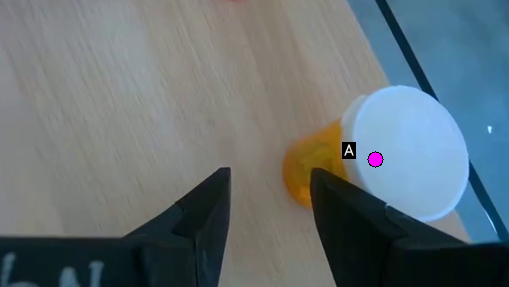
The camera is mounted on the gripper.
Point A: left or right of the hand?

Right, I think.

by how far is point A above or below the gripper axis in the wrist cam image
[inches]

Moving 0.8 inches up aligns it.

